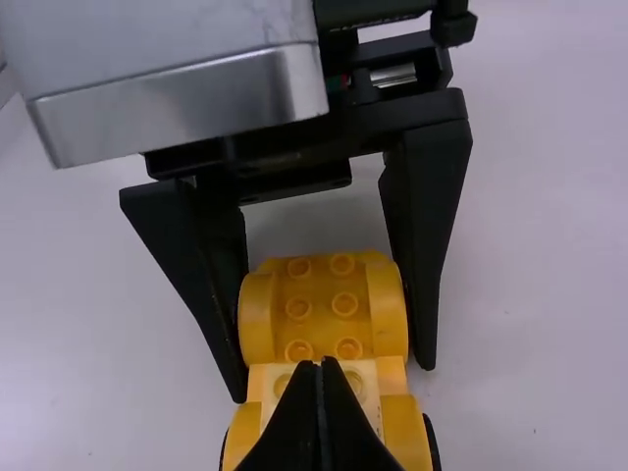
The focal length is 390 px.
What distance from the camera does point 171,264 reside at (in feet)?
0.372

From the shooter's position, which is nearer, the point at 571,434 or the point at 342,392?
the point at 342,392

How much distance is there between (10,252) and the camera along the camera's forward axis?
20.0 cm

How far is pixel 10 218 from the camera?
215mm

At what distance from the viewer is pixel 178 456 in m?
0.133

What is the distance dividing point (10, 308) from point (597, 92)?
33.2 centimetres

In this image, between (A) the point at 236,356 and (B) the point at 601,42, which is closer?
(A) the point at 236,356

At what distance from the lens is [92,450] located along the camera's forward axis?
0.451 ft

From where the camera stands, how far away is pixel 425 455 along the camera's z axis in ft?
0.320

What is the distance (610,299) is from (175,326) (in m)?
0.176

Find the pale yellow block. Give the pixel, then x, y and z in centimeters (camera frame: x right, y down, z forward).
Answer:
(368, 377), at (1.6, 4.0, 11.3)

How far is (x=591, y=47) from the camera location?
0.817 feet

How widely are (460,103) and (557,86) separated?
0.176 m

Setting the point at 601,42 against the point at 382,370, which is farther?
the point at 601,42

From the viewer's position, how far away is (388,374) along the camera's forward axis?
11.4 centimetres

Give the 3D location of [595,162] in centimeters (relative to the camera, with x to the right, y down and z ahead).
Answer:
(14.0, -3.9, 19.1)

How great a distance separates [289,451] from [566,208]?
0.578 ft

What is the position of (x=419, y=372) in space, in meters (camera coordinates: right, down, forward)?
(0.038, 0.049, 0.141)
